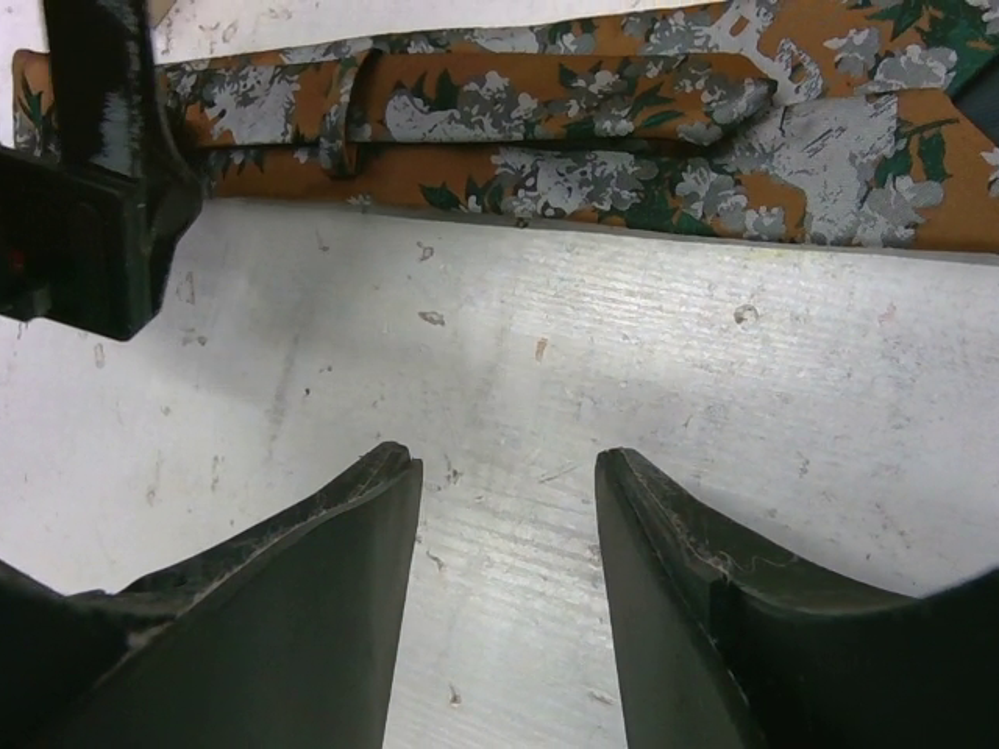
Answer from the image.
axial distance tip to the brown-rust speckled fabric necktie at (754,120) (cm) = 10
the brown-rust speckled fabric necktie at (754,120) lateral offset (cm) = 7 right
